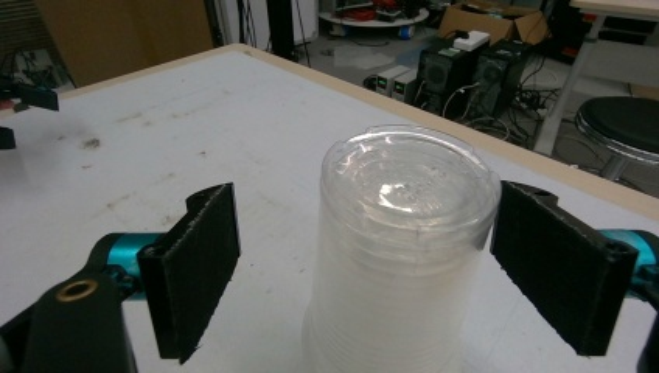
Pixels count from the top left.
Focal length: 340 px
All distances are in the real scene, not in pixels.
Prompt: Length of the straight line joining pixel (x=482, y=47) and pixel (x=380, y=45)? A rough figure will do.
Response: about 1.3 m

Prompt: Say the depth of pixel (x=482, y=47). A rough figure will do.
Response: about 1.6 m

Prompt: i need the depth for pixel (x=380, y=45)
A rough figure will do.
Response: about 2.7 m

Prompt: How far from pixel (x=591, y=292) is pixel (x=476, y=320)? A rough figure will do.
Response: about 0.2 m

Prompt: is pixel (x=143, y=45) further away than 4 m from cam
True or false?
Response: false

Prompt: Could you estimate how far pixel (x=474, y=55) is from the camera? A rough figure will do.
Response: about 1.6 m

